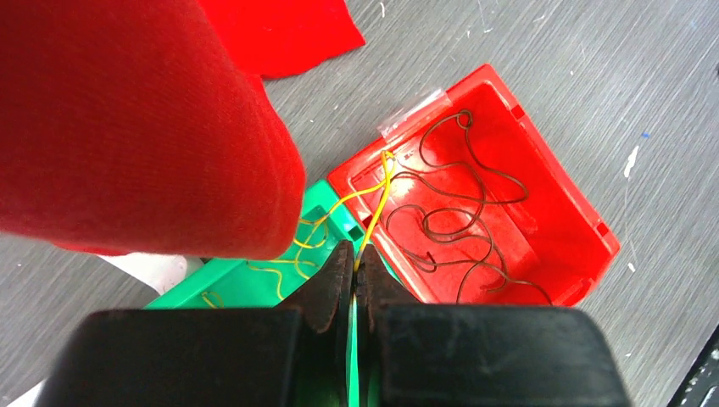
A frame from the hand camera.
less depth (the surface at (268, 71) vs the surface at (622, 265))	surface at (268, 71)
depth at the surface at (519, 36) (cm)	30.3
the surface at (373, 125) observed depth (cm)	28.3
deeper of the surface at (551, 191) and the surface at (645, 196)	surface at (645, 196)
Distance (the surface at (298, 100), the surface at (645, 196)) (cm)	30.4
the surface at (268, 71)–the surface at (551, 191) distance (cm)	20.8
distance camera to the surface at (298, 100) (cm)	27.5
